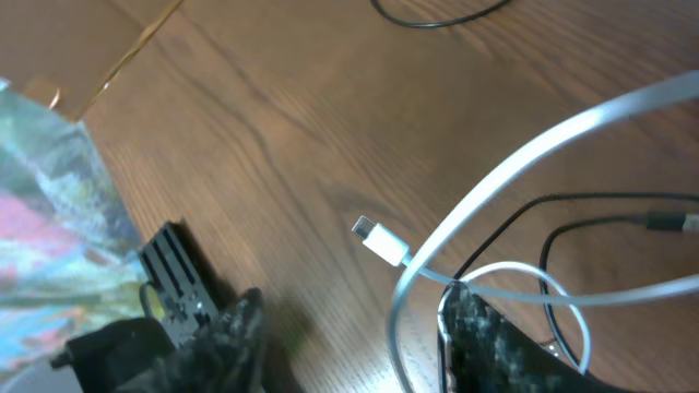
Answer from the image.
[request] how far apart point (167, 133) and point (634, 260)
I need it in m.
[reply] 0.565 m
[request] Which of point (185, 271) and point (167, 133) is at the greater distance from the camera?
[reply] Point (167, 133)
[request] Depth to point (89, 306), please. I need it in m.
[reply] 0.966 m
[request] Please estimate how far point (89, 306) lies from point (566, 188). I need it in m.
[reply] 1.159 m
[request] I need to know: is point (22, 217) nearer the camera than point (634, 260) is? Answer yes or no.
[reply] No
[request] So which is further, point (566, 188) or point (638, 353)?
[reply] Point (566, 188)
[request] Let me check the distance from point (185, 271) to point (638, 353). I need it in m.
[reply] 0.425 m
